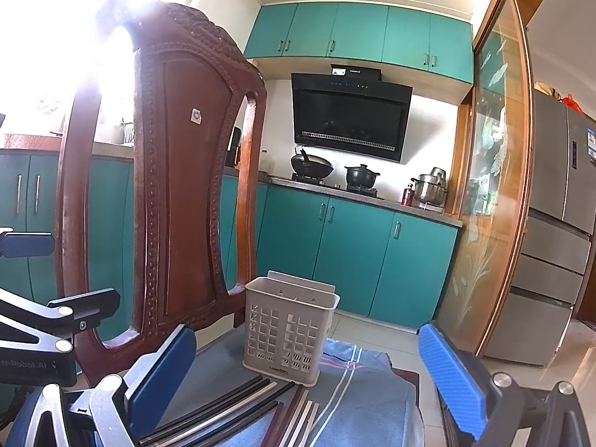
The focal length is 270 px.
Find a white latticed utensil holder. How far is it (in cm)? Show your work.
Pixel: (289, 315)
Edge pixels: (246, 315), (327, 338)
Apparent size = √((327 − 246)² + (338 − 315)²) = 84 px
Actual size ≈ 13.3 cm
Distance from the camera = focal length × actual size / apparent size = 270 × 13.3 / 84 = 42.8 cm
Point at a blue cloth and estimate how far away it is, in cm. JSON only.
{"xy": [366, 410], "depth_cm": 35.5}
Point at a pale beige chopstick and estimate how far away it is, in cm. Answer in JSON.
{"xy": [246, 401], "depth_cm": 34.6}
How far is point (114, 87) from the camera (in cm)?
85.2
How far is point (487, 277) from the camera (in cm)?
94.7
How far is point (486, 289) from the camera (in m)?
0.92
